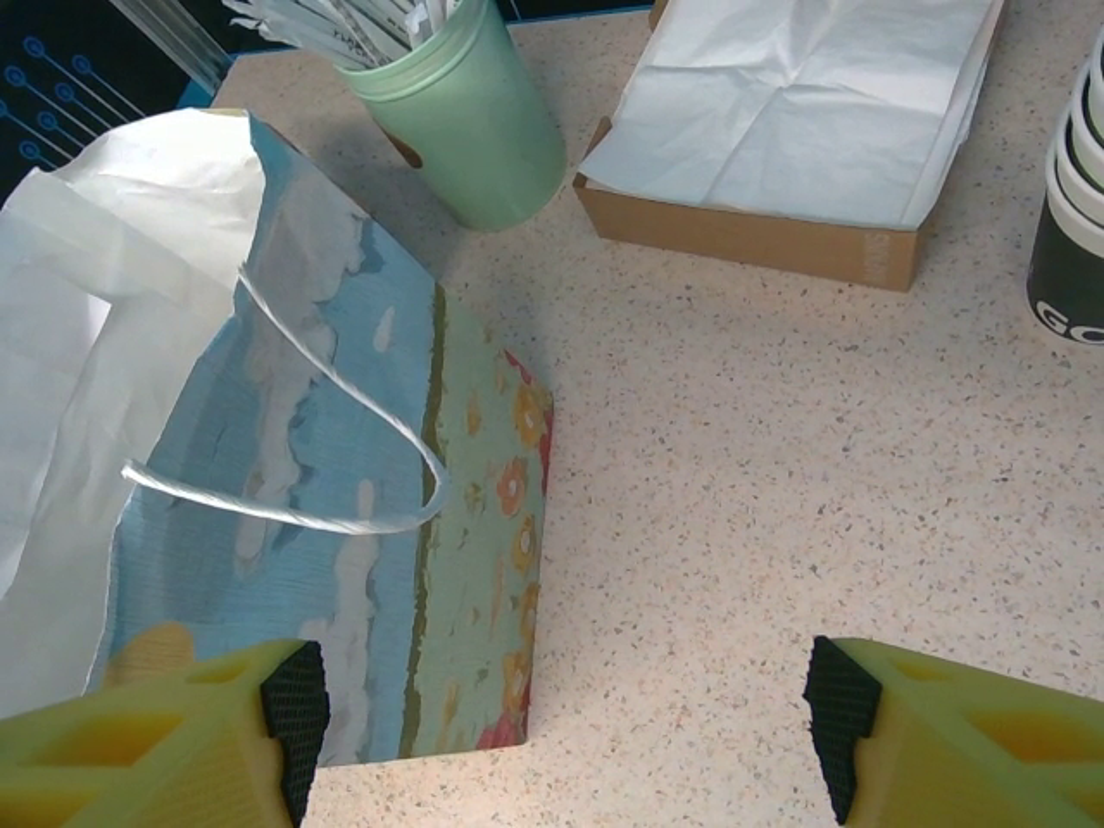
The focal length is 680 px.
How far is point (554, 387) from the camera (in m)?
0.450
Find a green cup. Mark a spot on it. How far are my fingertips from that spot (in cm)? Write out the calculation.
Where the fingertips would meet: at (564, 671), depth ~ 9.3 cm
Green cup: at (457, 104), depth ~ 41.6 cm
Ahead = object depth - fingertip depth = 41.6 - 9.3 = 32.3 cm
Right of the fingertips ~ -6.1 cm
Down from the fingertips ~ -23.1 cm
Distance = sqrt(ahead**2 + right**2 + down**2) = sqrt(32.3**2 + (-6.1)**2 + (-23.1)**2) = 40.2 cm
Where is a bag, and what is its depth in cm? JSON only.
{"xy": [307, 516], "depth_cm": 23.0}
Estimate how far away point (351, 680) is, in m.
0.246
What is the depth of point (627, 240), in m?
0.466
